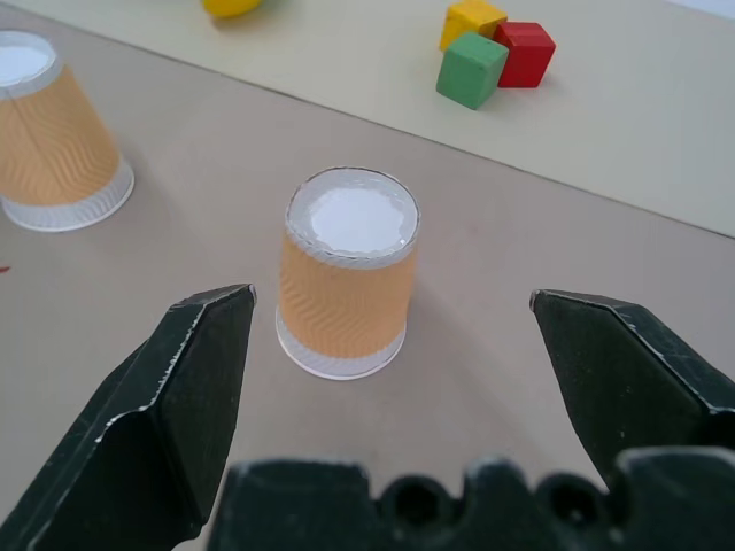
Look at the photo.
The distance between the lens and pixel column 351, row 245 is 6.8 in.
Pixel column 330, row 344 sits 8.3 in from the camera.
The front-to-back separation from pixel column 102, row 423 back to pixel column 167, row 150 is 10.2 in.
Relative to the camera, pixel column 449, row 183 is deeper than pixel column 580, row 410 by 9.7 in.
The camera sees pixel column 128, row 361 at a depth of 2.6 in.
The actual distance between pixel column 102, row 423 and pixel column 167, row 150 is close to 11.8 in.
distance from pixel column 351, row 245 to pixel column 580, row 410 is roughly 4.2 in
